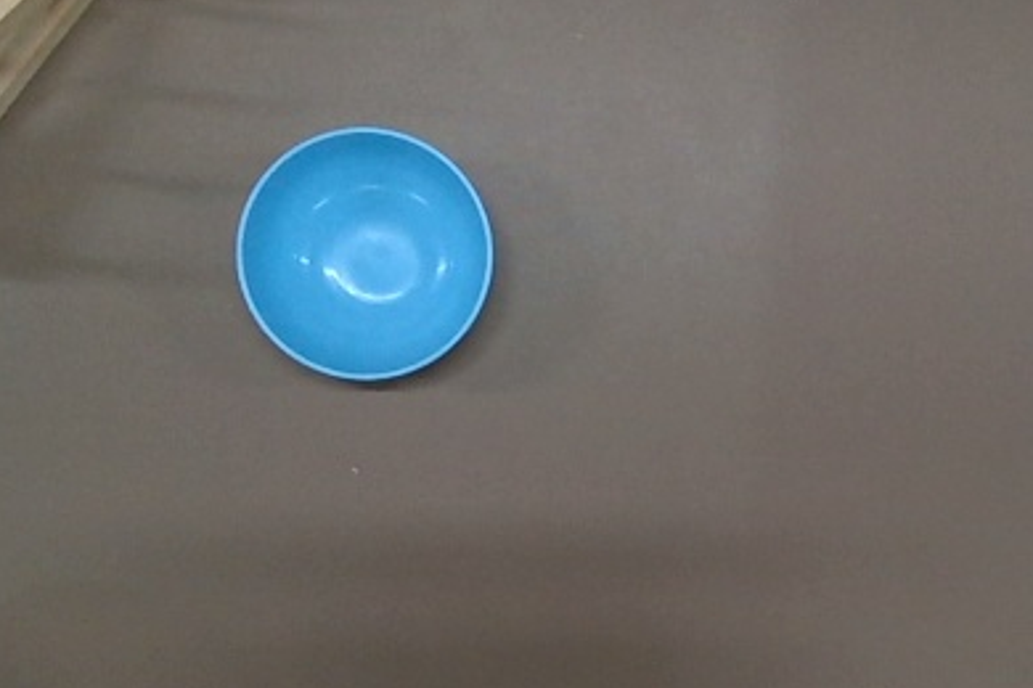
[request] For a two-finger grasp, how wide is the blue bowl?
[reply] 0.134 metres
[request] What is the distance between the camera and the blue bowl?
[reply] 0.579 metres
